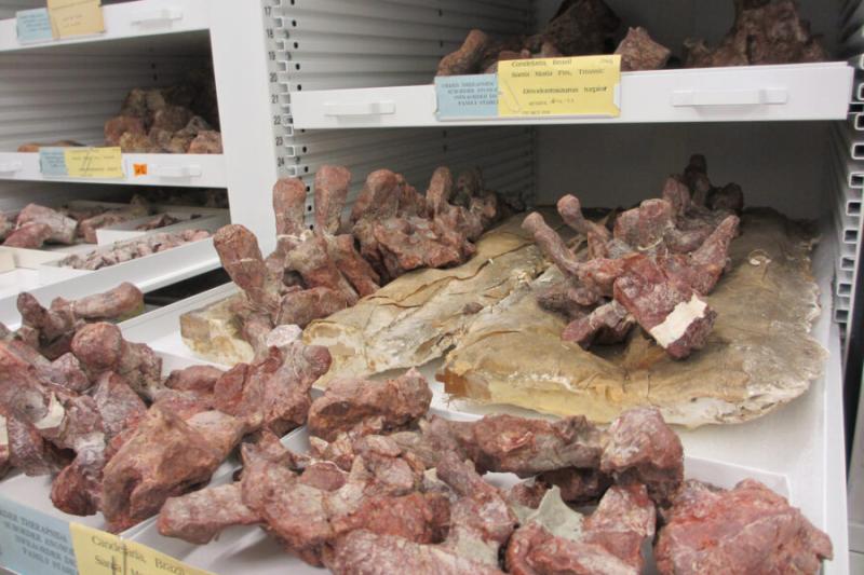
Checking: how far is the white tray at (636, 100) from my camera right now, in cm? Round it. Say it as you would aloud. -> one hundred twenty-three centimetres
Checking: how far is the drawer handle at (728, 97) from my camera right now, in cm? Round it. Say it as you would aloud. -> one hundred eighteen centimetres
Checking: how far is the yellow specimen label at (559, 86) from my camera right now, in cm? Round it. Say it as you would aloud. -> one hundred twenty-six centimetres
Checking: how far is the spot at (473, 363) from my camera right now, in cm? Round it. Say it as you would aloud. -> one hundred seventeen centimetres
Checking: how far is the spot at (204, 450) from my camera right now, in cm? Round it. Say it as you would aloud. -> one hundred centimetres
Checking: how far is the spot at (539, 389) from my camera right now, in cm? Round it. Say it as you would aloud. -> one hundred thirteen centimetres
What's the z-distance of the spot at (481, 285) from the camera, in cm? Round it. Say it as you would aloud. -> one hundred thirty-nine centimetres
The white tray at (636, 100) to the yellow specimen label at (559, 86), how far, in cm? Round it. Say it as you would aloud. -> nine centimetres
